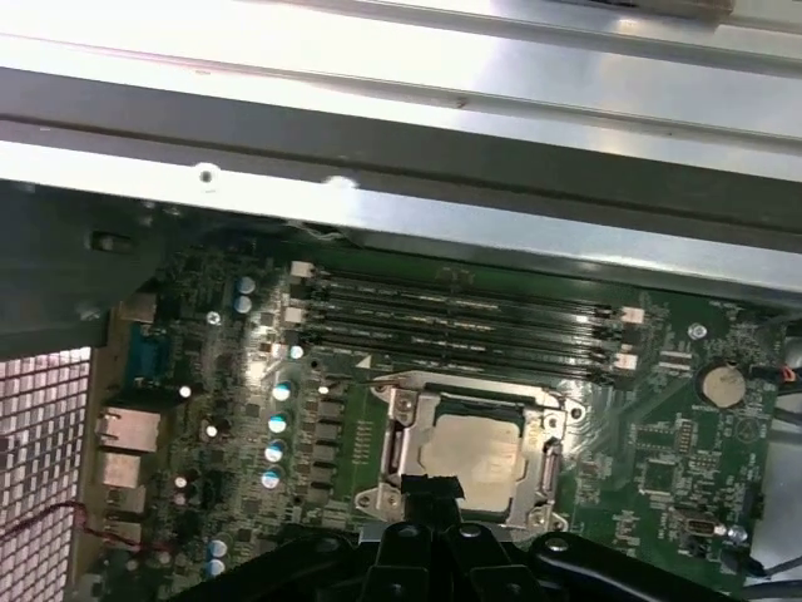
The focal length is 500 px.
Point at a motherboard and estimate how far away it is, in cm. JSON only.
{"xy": [307, 370], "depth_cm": 23.8}
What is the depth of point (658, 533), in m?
0.24
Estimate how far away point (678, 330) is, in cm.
23.8
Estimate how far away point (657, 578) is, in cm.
9.6
